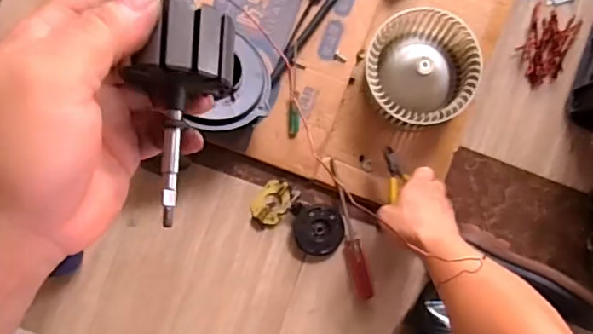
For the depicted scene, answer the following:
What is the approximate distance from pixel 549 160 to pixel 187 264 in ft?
1.79

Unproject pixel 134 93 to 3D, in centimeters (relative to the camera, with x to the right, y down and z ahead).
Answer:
(-8.2, -3.6, 28.3)

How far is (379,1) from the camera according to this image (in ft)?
2.54

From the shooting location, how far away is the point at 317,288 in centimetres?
74.3

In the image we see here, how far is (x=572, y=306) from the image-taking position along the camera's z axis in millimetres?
696

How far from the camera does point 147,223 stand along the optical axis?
741mm

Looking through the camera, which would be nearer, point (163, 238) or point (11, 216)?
point (11, 216)

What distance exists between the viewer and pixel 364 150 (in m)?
0.75

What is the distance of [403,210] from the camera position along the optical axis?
0.62 m

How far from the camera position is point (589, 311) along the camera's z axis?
697 mm

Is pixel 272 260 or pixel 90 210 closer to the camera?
pixel 90 210

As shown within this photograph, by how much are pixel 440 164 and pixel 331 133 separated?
0.16 metres

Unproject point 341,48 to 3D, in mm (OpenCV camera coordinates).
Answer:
(63, -158, 764)

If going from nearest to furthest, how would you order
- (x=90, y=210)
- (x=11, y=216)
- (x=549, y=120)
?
1. (x=11, y=216)
2. (x=90, y=210)
3. (x=549, y=120)

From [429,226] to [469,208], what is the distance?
220mm

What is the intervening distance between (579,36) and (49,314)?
2.769 feet

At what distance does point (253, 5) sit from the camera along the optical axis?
77.5 cm

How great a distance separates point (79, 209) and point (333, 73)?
1.869ft

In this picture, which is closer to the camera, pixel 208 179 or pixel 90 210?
pixel 90 210

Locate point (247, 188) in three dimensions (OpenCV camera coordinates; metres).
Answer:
(-0.067, 0.033, 0.751)

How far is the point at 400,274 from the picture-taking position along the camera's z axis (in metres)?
0.73

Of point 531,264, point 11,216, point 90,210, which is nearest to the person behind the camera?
point 11,216

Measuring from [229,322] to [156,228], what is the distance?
0.16 m
